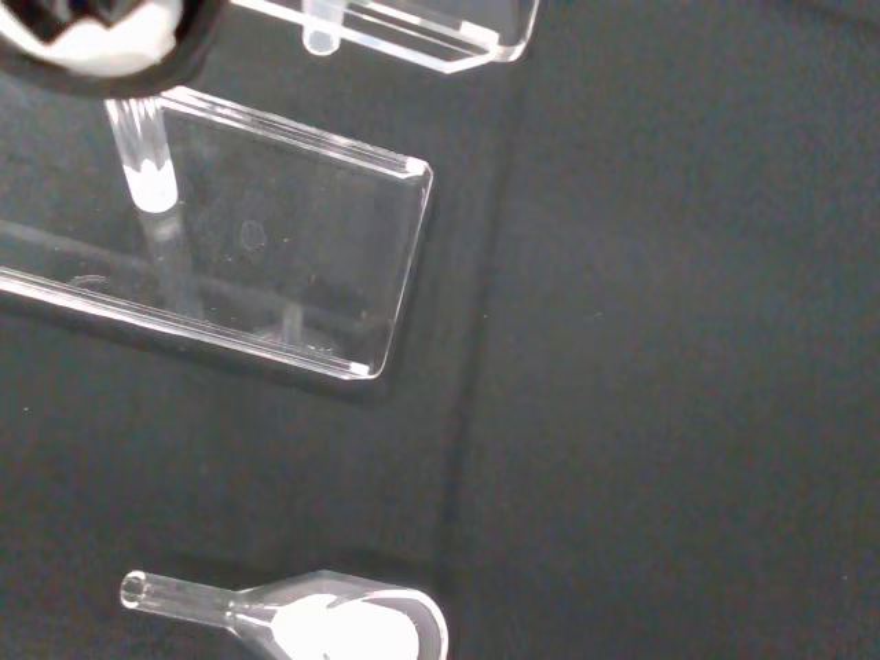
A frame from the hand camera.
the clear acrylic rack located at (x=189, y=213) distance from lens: 12.8 inches.
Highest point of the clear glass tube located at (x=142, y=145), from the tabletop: 2.8 inches.
